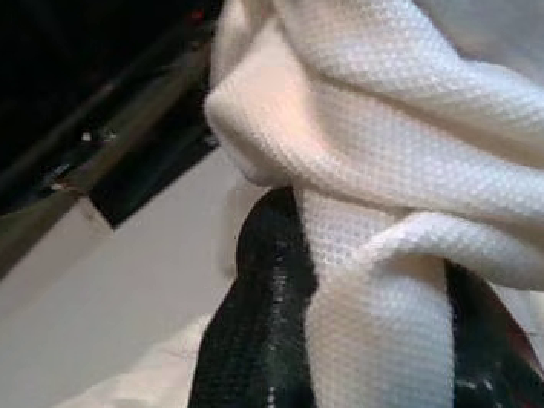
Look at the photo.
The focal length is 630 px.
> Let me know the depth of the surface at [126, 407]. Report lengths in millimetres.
413 millimetres.
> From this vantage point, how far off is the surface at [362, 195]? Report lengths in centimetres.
5.9 centimetres.
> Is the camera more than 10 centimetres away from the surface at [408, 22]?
Nope.
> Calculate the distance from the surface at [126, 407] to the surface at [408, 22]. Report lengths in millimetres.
400 millimetres.
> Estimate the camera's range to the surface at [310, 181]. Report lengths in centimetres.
6.3 centimetres.
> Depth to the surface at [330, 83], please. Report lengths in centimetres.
6.2 centimetres.
